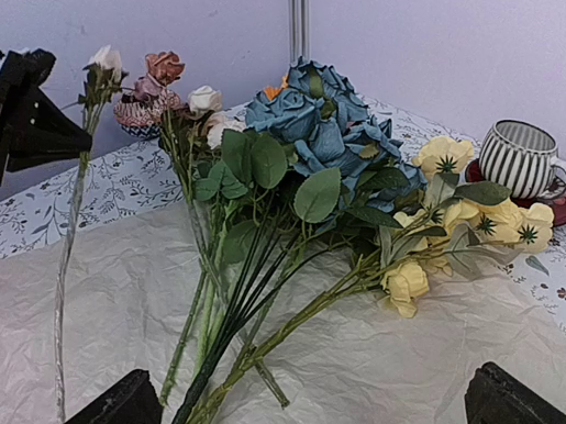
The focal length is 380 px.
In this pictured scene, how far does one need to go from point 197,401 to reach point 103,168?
421mm

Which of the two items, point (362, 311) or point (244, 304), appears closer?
point (244, 304)

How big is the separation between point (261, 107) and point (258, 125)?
1.77 inches

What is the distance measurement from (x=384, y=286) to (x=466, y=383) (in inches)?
4.14

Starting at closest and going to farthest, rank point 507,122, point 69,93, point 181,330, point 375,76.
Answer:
point 181,330, point 507,122, point 69,93, point 375,76

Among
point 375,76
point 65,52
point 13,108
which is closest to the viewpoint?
point 13,108

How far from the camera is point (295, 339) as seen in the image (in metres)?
0.286

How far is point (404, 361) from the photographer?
260 millimetres

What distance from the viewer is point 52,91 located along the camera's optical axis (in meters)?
0.518

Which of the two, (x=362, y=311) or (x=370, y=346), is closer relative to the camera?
(x=370, y=346)

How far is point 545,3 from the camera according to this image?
1.166 feet

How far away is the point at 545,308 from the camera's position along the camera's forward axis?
0.919 ft

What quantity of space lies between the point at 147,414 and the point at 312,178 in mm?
228

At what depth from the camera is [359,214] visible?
278 mm

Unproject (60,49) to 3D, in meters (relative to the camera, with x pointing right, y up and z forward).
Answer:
(-0.363, 0.256, 0.494)

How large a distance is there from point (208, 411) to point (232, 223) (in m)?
0.159

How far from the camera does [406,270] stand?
29.1cm

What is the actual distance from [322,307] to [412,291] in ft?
0.257

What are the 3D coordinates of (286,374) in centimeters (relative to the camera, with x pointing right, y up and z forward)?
(0.1, -11.9, 25.7)

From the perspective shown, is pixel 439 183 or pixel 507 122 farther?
pixel 507 122

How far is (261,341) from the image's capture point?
28.5cm

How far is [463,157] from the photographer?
34.6cm

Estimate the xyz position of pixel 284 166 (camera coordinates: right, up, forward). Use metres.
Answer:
(0.001, 0.037, 0.306)
